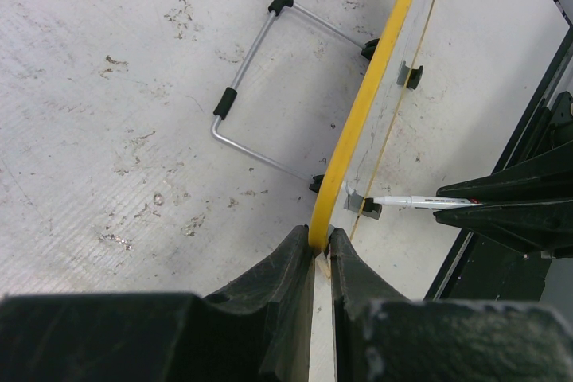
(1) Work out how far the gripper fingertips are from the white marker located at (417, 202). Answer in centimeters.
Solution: 13.8 cm.
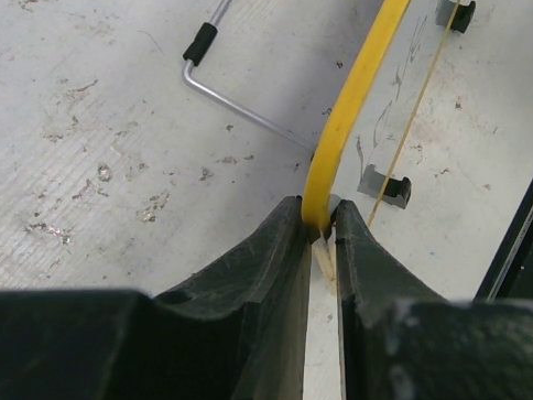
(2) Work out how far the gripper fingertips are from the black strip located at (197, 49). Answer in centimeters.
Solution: 18.2 cm.
